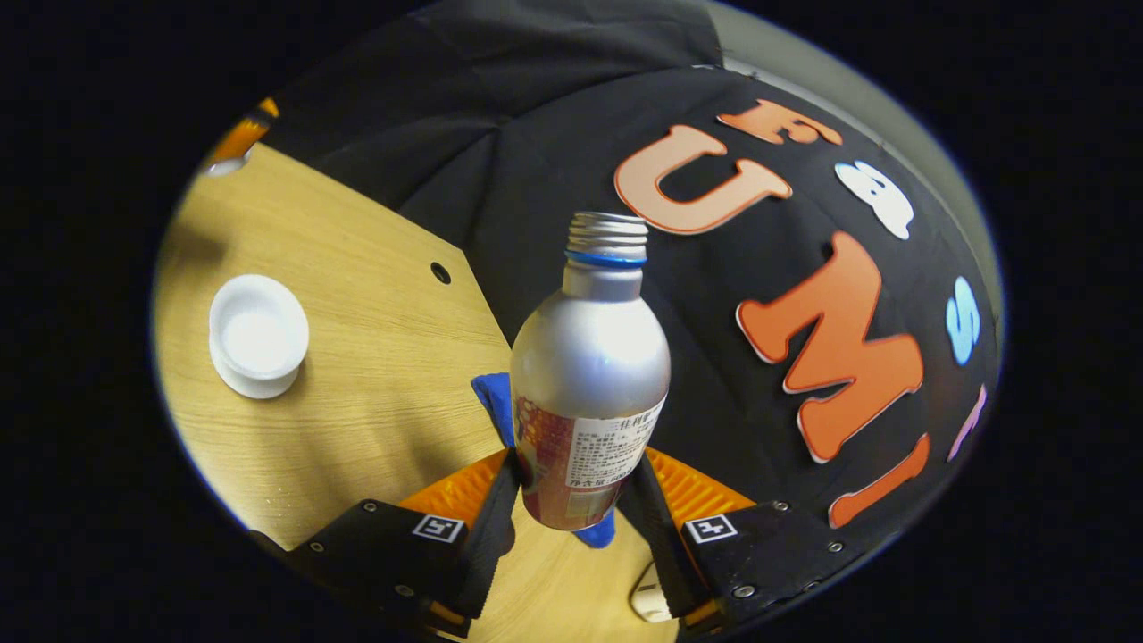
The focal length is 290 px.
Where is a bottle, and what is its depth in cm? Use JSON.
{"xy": [589, 374], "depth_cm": 8.1}
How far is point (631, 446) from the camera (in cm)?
9.5
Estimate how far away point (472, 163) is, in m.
0.469
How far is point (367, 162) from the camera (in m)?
0.434
